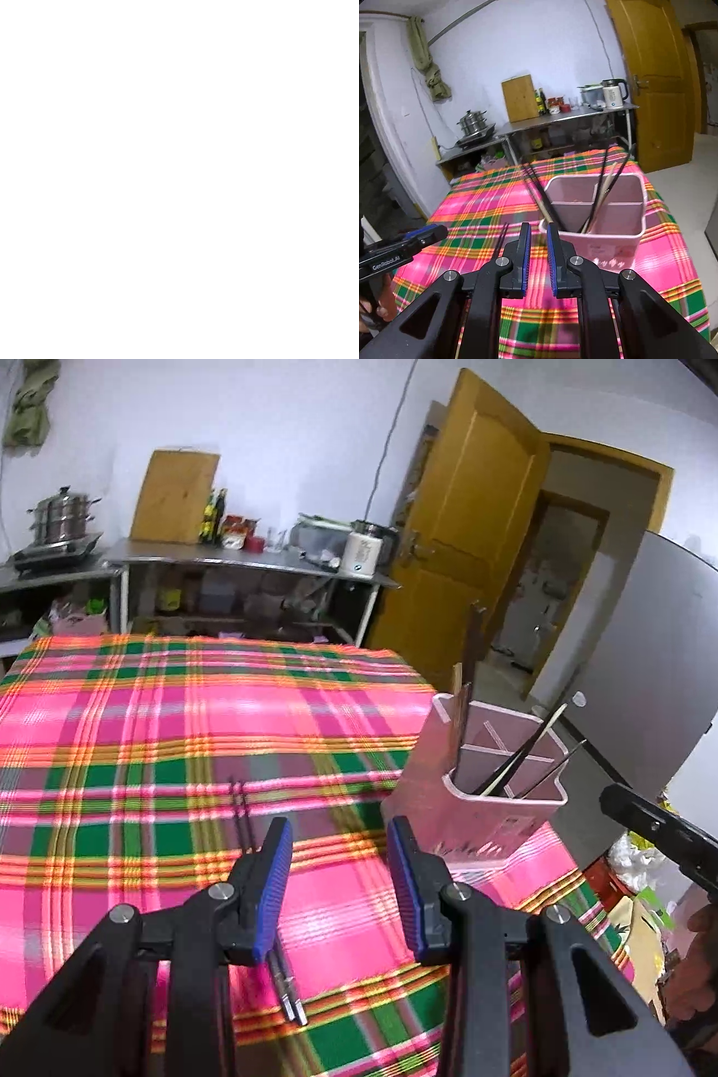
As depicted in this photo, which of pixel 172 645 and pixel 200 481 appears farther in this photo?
pixel 200 481

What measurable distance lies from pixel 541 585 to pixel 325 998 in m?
4.128

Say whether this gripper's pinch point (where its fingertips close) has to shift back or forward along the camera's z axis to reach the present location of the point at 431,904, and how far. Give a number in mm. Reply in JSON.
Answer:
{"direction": "back", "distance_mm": 55}

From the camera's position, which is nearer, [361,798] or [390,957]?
[390,957]

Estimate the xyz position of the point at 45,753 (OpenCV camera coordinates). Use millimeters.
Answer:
(-333, 31, 246)

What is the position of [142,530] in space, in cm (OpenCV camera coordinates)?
(-90.1, -82.9, 107.5)

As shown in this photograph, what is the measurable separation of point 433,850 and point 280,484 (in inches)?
63.91

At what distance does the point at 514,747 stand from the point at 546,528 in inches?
143.73

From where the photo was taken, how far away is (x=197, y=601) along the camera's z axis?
1.335 m

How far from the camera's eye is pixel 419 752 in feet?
1.002

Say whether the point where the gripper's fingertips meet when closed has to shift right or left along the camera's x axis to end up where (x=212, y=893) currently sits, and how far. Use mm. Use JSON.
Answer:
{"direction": "left", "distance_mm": 28}

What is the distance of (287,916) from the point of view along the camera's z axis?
0.226 m

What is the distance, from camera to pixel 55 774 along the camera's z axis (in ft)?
0.773

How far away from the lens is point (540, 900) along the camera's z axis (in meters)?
0.302

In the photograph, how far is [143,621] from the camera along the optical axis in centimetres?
122.1

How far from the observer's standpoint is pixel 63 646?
0.400m

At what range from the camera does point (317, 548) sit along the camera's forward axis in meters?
1.391

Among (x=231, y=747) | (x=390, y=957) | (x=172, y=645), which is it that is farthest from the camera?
(x=172, y=645)

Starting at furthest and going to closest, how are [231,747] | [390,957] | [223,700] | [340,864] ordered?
[223,700], [231,747], [340,864], [390,957]

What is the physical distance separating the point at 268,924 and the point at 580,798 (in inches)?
48.42

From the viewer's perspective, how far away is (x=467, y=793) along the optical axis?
298 mm

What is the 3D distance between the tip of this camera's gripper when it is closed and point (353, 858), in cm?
18.3

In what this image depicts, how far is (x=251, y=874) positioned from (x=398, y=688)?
53.6 centimetres

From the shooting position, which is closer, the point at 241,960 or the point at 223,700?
the point at 241,960

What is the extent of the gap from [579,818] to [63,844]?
131.8 centimetres

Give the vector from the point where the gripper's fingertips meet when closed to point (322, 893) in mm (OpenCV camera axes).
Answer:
(-20, 101, 124)

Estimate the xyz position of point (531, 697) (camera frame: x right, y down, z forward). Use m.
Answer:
(1.612, -0.211, 2.888)
